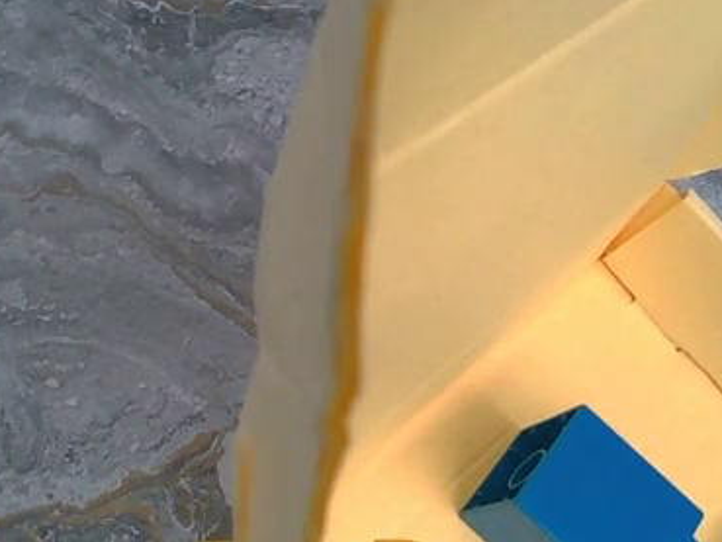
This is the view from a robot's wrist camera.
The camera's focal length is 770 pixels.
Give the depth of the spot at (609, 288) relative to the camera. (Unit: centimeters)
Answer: About 24.3 cm from the camera.
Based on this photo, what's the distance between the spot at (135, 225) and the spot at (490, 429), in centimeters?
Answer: 11.2 cm or so.
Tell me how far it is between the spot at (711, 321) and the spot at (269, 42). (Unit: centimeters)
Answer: About 15.6 cm.
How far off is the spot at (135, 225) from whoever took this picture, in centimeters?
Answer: Roughly 20.6 cm from the viewpoint.
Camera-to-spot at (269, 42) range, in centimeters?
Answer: It's roughly 24.3 cm from the lens.
